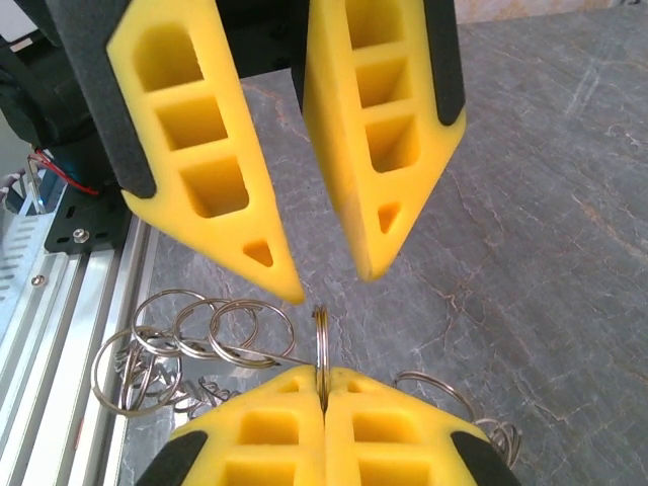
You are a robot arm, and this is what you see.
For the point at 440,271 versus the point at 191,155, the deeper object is the point at 440,271.
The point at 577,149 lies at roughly 16 inches from the camera.
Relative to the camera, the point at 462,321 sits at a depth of 12 inches.
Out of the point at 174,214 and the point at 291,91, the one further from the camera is the point at 291,91.
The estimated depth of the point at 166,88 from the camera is 3 inches.
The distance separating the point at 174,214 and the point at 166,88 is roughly 1 inch.
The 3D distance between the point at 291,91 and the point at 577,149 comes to 13 inches.
